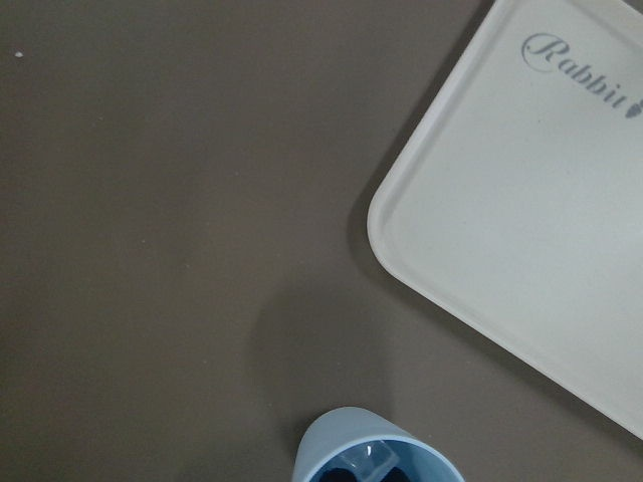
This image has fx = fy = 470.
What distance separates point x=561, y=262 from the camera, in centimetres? 28.2 centimetres.
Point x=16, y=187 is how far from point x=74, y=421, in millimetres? 129 millimetres.
